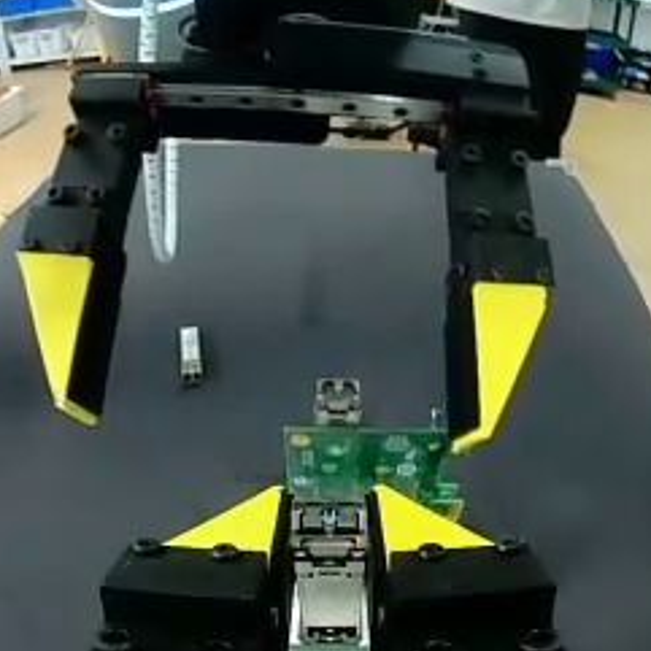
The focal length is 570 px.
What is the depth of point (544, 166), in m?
0.692
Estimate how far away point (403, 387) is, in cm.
40.1
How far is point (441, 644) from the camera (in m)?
0.066
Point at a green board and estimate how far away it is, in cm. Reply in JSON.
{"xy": [336, 465], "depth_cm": 19.6}
